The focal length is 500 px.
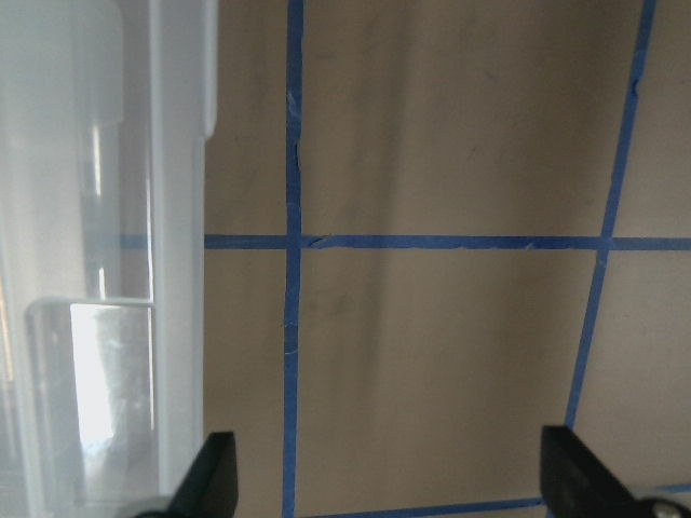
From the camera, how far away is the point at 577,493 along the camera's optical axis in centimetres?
12.2

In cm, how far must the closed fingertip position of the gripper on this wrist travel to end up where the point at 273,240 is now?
20.8

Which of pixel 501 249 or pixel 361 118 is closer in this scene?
pixel 361 118

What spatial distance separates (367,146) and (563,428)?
236mm

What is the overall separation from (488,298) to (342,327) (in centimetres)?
11.4

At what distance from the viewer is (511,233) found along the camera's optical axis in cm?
37.2

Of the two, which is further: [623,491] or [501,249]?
[501,249]

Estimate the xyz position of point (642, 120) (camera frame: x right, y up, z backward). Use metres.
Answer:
(0.214, 0.101, -0.362)

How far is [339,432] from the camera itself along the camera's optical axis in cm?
39.7

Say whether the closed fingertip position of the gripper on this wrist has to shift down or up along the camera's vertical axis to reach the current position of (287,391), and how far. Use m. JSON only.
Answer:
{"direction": "down", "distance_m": 0.042}

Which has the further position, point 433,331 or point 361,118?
point 433,331

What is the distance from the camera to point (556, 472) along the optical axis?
0.440 ft

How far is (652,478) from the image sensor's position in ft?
1.52

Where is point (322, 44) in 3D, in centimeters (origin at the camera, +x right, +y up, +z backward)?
(-1.6, 13.4, -31.5)

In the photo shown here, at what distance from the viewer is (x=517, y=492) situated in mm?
443

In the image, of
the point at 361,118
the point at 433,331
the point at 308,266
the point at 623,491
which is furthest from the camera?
the point at 433,331

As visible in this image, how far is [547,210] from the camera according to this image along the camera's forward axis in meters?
0.37

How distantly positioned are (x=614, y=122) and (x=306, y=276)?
247mm

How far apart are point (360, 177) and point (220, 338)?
151mm

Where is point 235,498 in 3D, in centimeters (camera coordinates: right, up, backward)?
(-3.3, -7.0, -14.7)

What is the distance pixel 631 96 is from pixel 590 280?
0.452 ft

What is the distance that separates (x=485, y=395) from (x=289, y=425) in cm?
15.9

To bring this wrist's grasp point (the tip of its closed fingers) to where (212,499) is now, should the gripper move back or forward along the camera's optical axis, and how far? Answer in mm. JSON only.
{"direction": "back", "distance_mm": 39}

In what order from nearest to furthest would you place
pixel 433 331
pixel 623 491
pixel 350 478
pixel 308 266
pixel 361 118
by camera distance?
1. pixel 623 491
2. pixel 361 118
3. pixel 308 266
4. pixel 433 331
5. pixel 350 478

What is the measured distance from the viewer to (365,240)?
14.00 inches

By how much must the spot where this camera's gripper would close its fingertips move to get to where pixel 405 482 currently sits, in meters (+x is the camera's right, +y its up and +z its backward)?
(0.037, -0.130, -0.261)

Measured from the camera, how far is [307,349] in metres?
0.37
